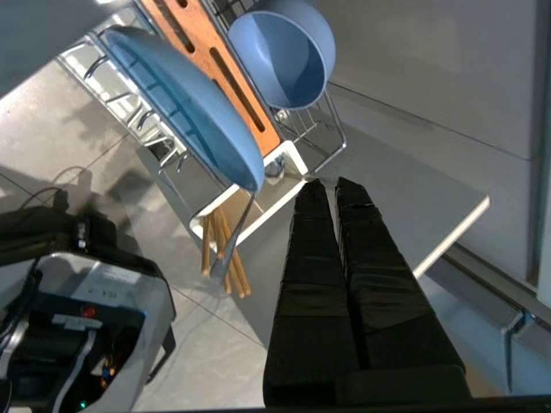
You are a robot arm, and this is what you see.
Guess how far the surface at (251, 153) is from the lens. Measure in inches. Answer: 12.4 in
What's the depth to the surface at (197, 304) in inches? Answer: 52.7 in
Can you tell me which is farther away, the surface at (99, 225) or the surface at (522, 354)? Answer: the surface at (99, 225)
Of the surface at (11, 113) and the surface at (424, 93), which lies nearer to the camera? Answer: the surface at (424, 93)
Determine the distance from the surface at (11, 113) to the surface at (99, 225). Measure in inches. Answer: 11.5 in
